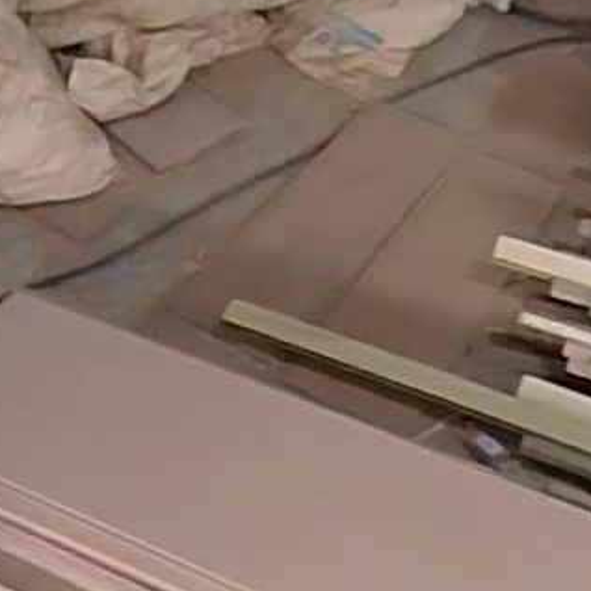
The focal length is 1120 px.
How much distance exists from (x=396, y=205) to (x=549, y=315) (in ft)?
1.104

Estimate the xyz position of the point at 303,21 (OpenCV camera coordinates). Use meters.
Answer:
(0.015, -0.502, 2.016)

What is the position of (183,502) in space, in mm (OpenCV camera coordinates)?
(-129, 236, 1314)

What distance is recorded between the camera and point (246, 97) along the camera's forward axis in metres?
1.975

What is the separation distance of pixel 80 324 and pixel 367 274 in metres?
0.497

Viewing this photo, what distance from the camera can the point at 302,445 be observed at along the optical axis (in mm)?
1357

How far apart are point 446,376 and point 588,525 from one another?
0.342m

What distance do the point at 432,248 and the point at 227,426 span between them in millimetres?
552

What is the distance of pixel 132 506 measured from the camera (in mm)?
1314

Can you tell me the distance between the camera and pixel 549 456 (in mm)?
1507

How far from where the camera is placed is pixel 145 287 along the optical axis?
1.714m

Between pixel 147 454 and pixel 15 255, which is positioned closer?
pixel 147 454

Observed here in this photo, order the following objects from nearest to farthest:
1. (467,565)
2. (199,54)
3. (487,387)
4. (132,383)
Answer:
(467,565) → (132,383) → (487,387) → (199,54)

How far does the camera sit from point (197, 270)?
1764 mm

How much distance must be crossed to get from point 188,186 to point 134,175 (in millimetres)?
93

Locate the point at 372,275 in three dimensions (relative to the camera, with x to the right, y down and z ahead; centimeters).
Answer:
(12.1, -3.2, 175.9)

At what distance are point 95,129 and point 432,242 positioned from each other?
59.4 centimetres

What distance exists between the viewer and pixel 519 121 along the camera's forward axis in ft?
6.372

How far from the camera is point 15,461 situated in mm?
1360

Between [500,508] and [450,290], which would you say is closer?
[500,508]

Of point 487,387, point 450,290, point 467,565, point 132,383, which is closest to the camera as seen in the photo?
point 467,565

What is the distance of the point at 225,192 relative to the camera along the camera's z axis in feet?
6.088
